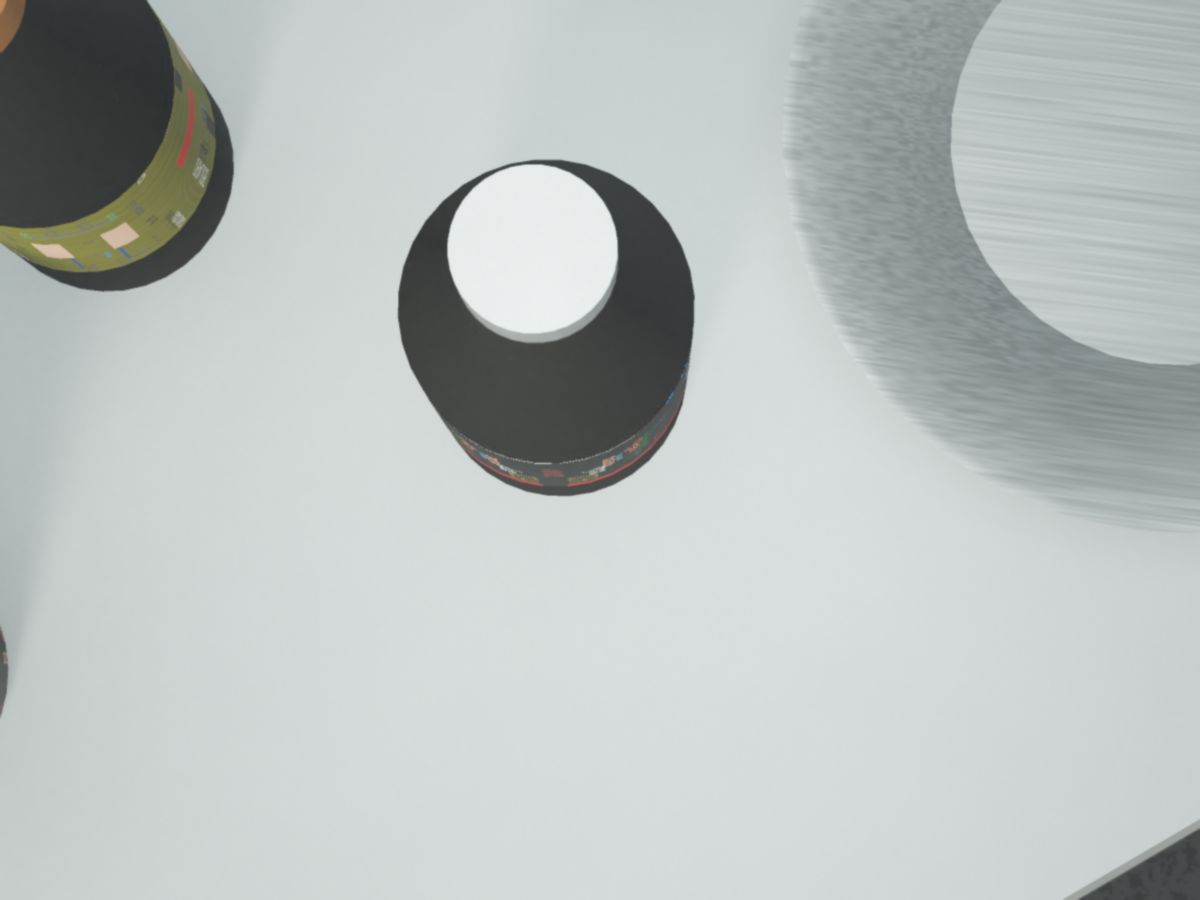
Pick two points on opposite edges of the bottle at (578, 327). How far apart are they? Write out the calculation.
Real size ≈ 5.9 cm
Endpoints: (399, 327), (693, 327)
Size in pixels = 693 − 399 = 294 px
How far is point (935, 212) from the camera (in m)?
0.897
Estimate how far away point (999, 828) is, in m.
0.894
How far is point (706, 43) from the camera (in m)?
0.908
